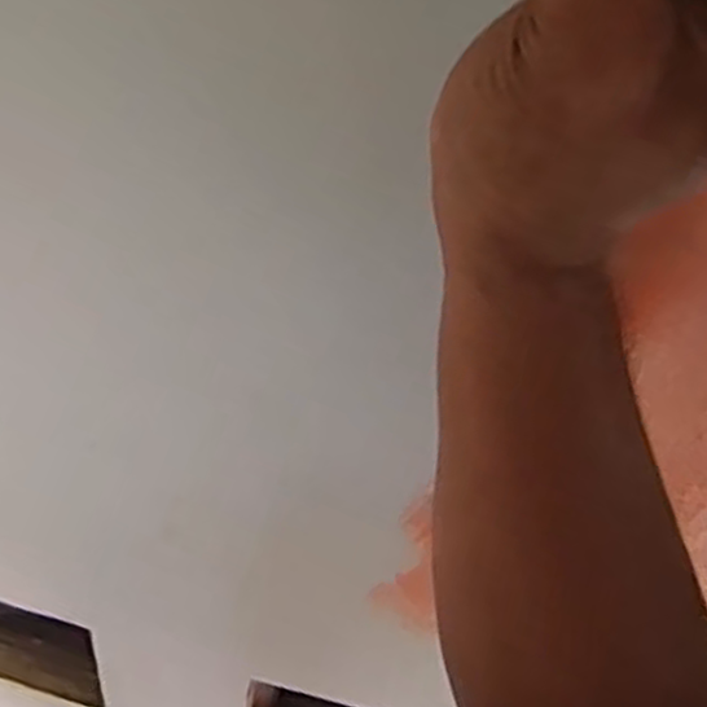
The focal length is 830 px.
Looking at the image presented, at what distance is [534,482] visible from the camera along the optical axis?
299mm

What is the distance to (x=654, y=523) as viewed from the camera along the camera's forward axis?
1.047 ft

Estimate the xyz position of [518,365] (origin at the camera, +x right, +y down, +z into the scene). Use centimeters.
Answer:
(4.9, 0.1, 26.8)

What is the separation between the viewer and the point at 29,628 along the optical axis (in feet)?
2.647

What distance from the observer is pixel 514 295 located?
0.801 feet

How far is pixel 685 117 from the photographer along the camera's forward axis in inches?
7.27

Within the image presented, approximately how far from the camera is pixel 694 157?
0.193 m

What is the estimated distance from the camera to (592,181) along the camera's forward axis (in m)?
0.198

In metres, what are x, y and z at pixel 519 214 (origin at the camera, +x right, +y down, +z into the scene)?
(0.041, -0.036, 0.211)

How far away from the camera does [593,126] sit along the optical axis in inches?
7.13

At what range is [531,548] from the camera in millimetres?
313
